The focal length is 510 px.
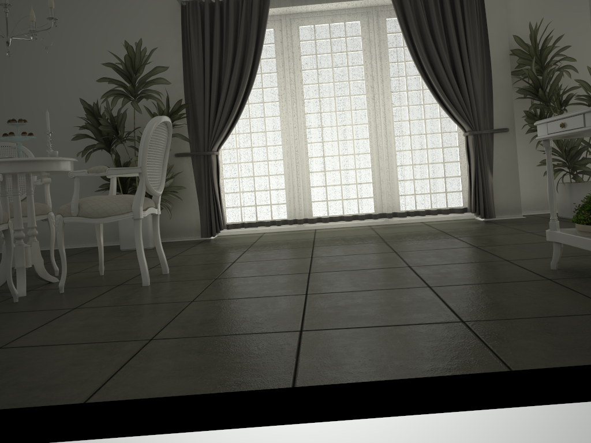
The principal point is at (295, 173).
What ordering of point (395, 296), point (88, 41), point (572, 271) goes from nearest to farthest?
point (395, 296), point (572, 271), point (88, 41)

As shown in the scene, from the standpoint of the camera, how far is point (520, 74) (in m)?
5.61

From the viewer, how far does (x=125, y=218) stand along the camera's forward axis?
122 inches

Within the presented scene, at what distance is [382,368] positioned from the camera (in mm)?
1517

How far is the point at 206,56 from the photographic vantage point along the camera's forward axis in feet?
17.7

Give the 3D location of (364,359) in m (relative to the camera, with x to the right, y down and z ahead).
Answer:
(0.22, 0.59, 1.60)

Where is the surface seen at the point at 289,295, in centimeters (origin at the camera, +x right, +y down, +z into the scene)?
(-3, 62, 257)

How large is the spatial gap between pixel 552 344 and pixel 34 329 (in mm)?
2085

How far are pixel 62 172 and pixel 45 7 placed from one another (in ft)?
10.9

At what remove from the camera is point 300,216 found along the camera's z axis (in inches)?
217

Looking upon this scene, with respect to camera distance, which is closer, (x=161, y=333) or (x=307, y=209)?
(x=161, y=333)

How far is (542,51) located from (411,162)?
1.74 m

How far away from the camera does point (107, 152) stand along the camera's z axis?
574 cm

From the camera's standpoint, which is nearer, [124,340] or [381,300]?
[124,340]

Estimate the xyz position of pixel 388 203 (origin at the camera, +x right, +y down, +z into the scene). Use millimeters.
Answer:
(999, 321, 5459)

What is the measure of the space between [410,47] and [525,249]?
105 inches

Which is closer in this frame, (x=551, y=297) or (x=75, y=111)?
(x=551, y=297)

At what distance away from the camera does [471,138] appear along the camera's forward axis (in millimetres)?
5216

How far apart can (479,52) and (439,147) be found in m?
1.07

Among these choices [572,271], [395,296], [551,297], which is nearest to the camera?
[551,297]

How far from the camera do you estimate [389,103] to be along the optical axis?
5.55 m

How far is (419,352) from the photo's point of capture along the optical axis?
64.3 inches

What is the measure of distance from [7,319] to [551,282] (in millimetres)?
2650
